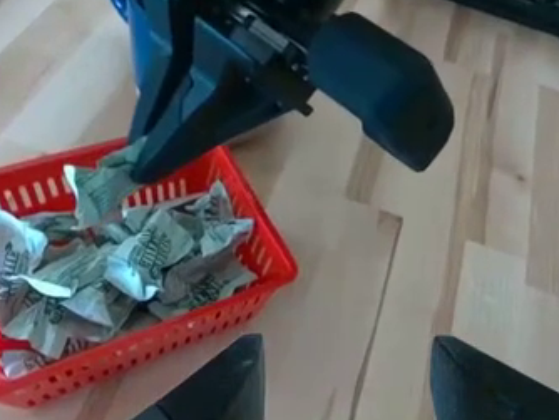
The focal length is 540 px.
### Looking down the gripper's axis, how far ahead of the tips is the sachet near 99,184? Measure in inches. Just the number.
4.8

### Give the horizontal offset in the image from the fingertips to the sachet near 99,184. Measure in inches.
left 3.6

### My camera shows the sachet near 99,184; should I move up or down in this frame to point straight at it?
up

